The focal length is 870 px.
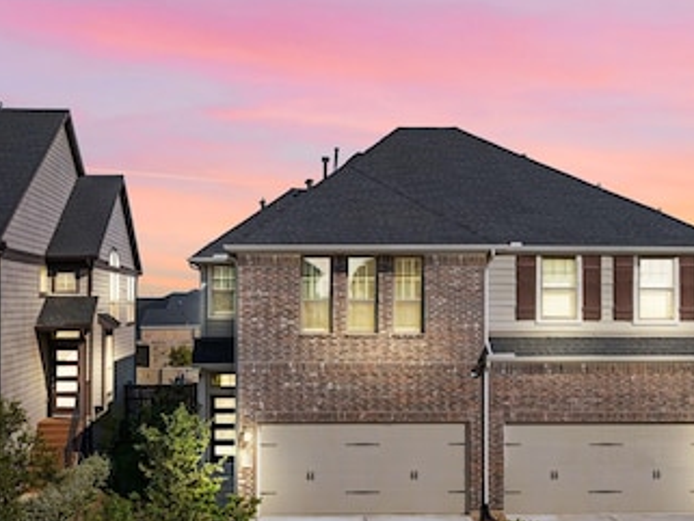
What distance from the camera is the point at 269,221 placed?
22989 mm

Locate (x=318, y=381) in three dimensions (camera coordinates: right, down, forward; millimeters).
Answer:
(-700, 2999, 21403)

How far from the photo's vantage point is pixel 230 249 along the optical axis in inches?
822

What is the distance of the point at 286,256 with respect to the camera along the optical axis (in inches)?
844

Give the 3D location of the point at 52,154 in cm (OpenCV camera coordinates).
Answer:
(-958, -344, 2823)

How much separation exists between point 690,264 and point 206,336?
13.3m

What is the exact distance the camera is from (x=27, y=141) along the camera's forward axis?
27.4 m

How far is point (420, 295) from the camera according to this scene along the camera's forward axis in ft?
71.6

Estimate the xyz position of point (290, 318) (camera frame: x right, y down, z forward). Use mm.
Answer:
(-1390, 1447, 21379)

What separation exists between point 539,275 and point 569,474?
16.7 feet

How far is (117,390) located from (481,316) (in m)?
16.1

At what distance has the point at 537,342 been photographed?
22413mm

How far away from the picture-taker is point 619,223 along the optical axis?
78.1ft

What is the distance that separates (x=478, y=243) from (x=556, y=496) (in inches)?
262

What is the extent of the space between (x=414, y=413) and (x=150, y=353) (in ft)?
98.4

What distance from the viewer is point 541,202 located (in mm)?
24829

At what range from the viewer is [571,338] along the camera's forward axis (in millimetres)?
22778

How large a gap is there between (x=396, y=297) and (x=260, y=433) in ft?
15.7
